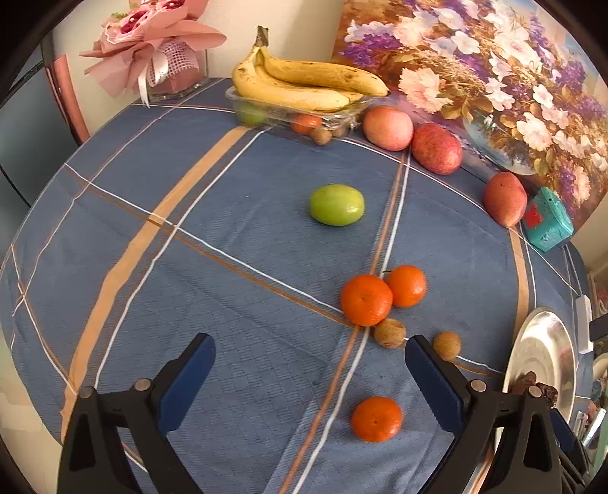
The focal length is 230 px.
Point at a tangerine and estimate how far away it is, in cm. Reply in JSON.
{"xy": [366, 299], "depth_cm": 16.4}
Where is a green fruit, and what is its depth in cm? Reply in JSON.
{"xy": [336, 205], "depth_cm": 20.2}
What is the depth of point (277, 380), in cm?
16.1
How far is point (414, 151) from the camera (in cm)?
28.1
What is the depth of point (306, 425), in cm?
14.5
